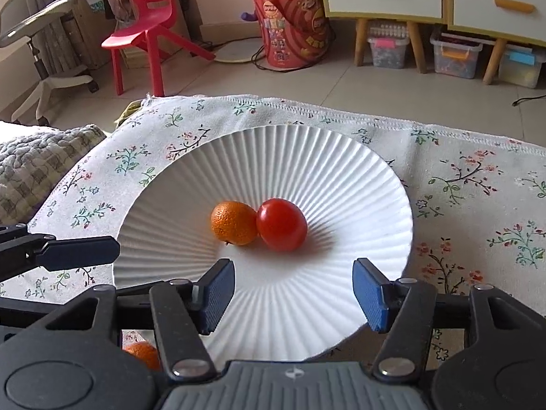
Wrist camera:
**Question:** how wide would u say the red tomato @ (x=281, y=224) is
Options: 2 centimeters | 3 centimeters | 1 centimeter | 6 centimeters
**Answer:** 3 centimeters

**Question:** Between the red tomato @ (x=281, y=224) and the white ribbed plate @ (x=294, y=304), how far is it?
Options: 10 centimeters | 5 centimeters | 33 centimeters | 18 centimeters
**Answer:** 5 centimeters

**Question:** Need depth of the white ribbed plate @ (x=294, y=304) from the camera.
Options: 20 centimeters | 33 centimeters | 52 centimeters
**Answer:** 20 centimeters

**Question:** Please report the distance between the lens and the red tomato @ (x=281, y=224).
Options: 36 centimeters | 57 centimeters | 90 centimeters | 23 centimeters
**Answer:** 23 centimeters

